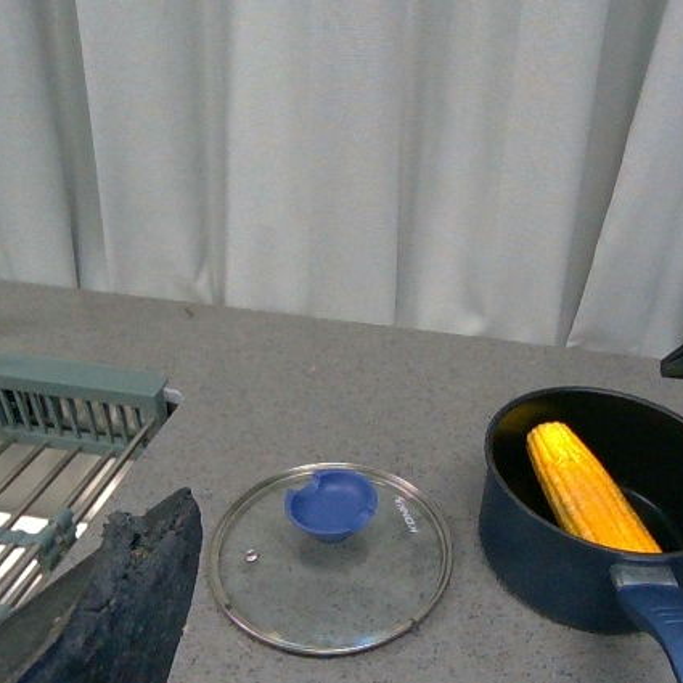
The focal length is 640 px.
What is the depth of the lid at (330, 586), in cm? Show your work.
True size ≈ 12.7 cm
Edges: (330, 463), (330, 656)
Size in the image = 656 − 463 = 193 px
Depth = focal length × true size ÷ size in the image = 640 × 12.7 ÷ 193 = 42.1 cm
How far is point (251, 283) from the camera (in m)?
0.75
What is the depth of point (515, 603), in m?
0.43
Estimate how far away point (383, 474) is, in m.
0.52
